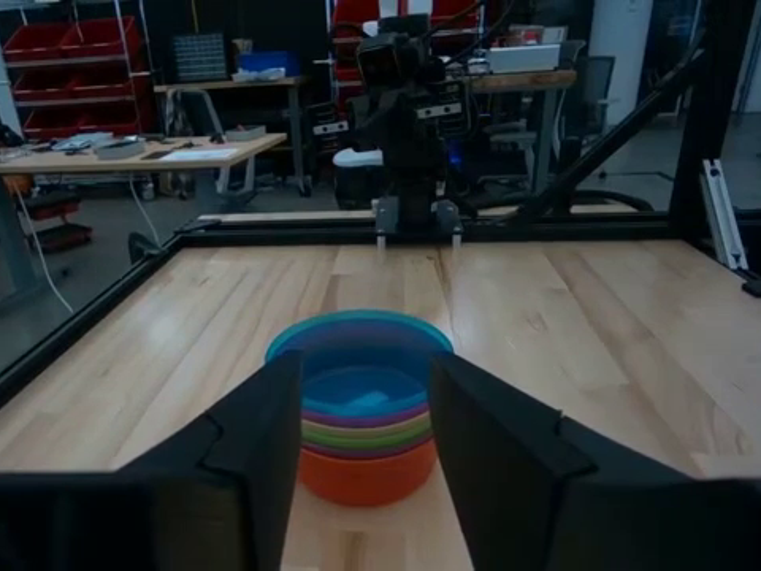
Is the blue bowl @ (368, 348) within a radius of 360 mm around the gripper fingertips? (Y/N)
Y

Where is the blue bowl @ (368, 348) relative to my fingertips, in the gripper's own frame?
18 mm right / 114 mm down / 246 mm forward

